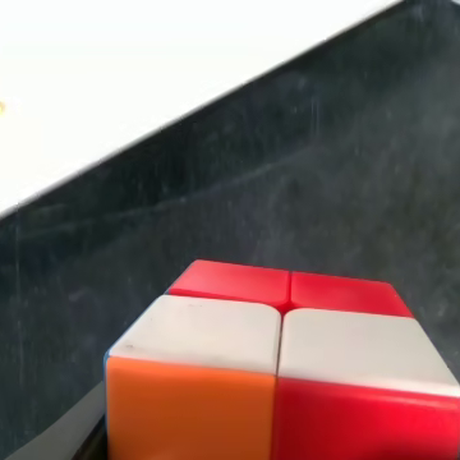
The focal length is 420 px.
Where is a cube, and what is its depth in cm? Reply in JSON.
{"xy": [212, 357], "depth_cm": 6.8}
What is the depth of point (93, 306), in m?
0.35
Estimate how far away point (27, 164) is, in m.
0.29
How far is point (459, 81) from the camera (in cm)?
36.1
